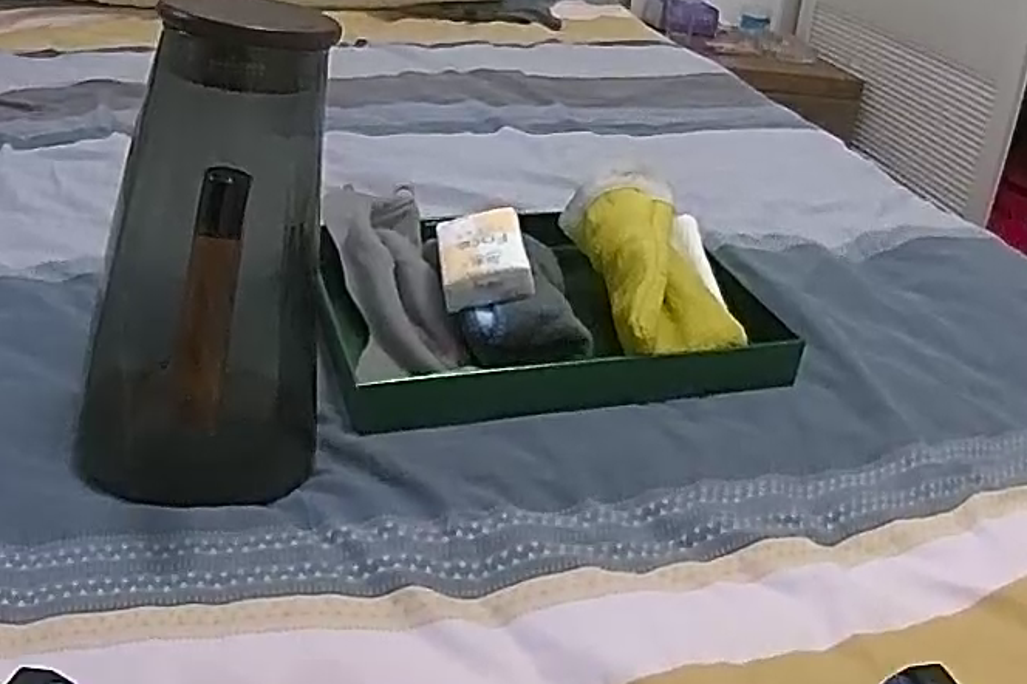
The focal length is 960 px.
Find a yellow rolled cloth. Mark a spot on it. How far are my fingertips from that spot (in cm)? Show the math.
Where the fingertips would meet: pixel (483, 660), depth ≈ 12.9 cm
Yellow rolled cloth: pixel (651, 268), depth ≈ 66.1 cm
Ahead = object depth - fingertip depth = 66.1 - 12.9 = 53.2 cm
Right of the fingertips ≈ 12.2 cm
Down from the fingertips ≈ -12.5 cm
Total distance = √(ahead² + right² + down²) = √(53.2² + 12.2² + (-12.5)²) = 56.0 cm
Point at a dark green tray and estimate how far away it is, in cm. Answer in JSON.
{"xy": [590, 384], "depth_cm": 56.9}
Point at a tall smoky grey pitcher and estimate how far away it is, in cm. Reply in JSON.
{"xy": [211, 273], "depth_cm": 46.5}
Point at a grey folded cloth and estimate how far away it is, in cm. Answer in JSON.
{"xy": [396, 280], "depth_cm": 63.3}
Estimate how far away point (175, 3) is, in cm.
45.9
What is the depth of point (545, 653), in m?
0.411
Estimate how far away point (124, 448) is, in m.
0.467
